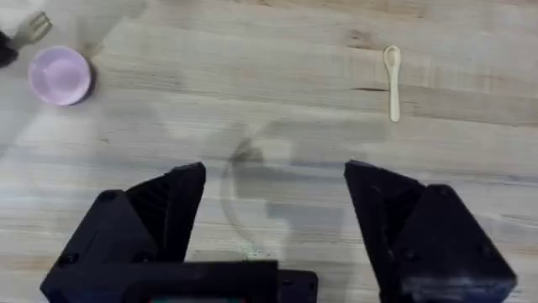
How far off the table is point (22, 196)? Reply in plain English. Its height is 0 mm.
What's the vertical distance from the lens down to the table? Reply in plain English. It's 445 mm up.
